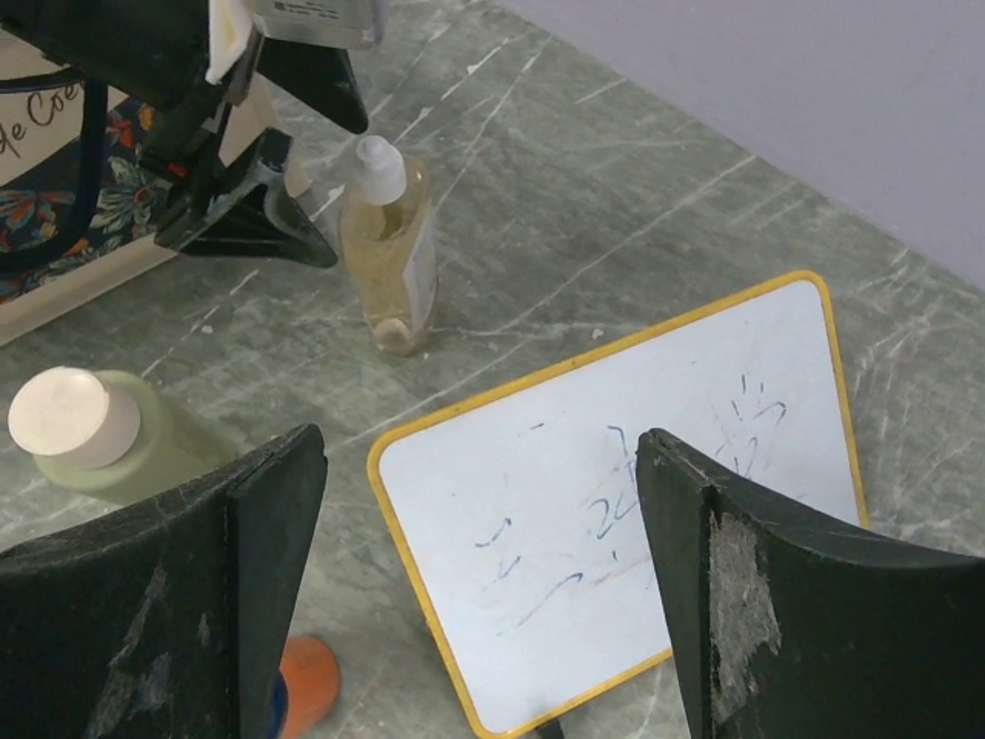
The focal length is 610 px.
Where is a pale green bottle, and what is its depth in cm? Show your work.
Pixel: (103, 434)
Edge pixels: (81, 491), (152, 387)
Size in the image = sqrt((152 - 81)^2 + (491 - 387)^2) = 126 px
Real size ≈ 6.4 cm
Depth = focal length * real size / size in the image = 610 * 6.4 / 126 = 31.0 cm
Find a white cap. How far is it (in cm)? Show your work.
Pixel: (73, 419)
Edge pixels: (61, 461), (88, 372)
Size in the image = sqrt((88 - 61)^2 + (461 - 372)^2) = 93 px
Real size ≈ 4.5 cm
Depth = focal length * real size / size in the image = 610 * 4.5 / 93 = 29.5 cm
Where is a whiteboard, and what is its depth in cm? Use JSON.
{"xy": [508, 488], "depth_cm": 34.0}
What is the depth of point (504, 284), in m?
0.51
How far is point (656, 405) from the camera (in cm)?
35.7
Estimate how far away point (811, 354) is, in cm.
38.3
